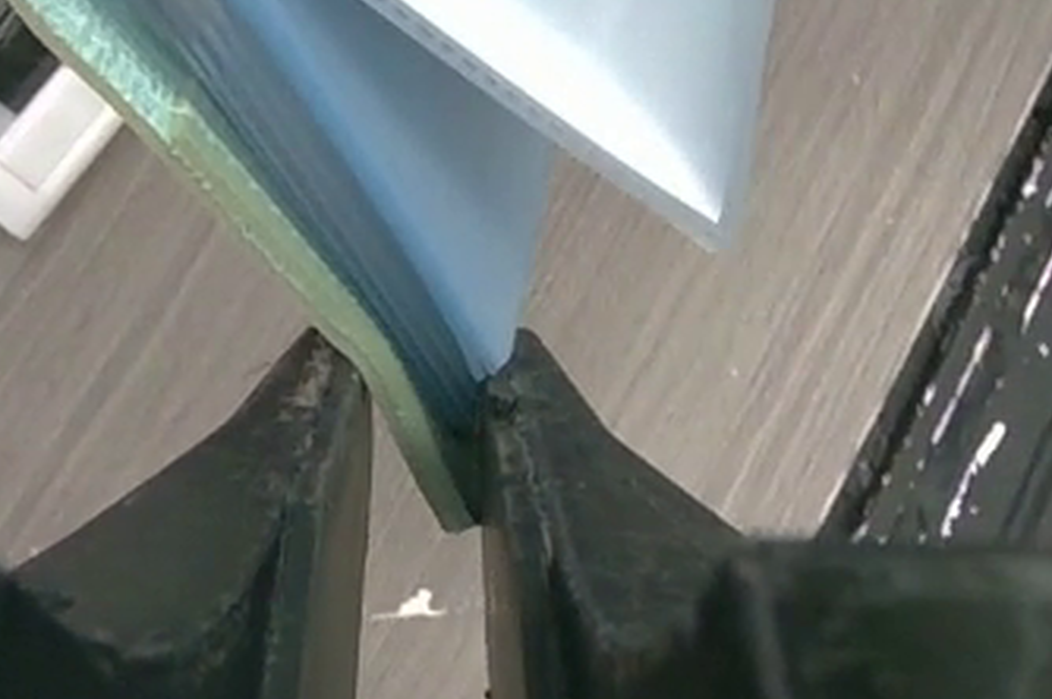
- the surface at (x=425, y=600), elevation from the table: 0 cm
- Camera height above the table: 46 cm
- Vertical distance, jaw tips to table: 31 cm
